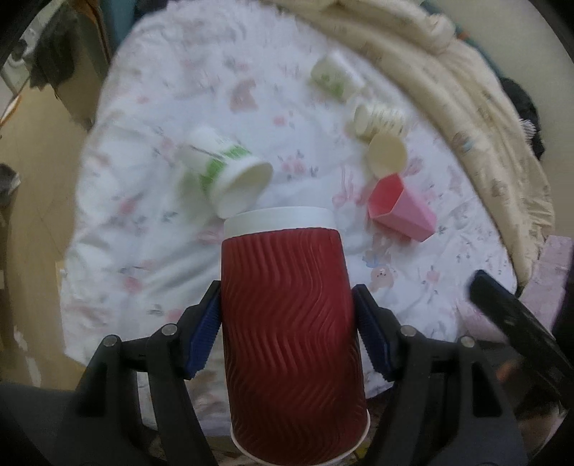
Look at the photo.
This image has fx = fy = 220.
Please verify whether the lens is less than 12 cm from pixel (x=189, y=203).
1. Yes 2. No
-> 2
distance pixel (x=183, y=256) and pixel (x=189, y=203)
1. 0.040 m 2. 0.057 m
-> 2
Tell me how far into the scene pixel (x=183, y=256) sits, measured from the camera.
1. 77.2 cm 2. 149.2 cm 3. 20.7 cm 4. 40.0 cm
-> 3
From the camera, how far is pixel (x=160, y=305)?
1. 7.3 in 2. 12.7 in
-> 1
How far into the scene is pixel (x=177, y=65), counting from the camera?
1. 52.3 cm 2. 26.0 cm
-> 2
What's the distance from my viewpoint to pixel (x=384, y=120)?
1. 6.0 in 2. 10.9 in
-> 2
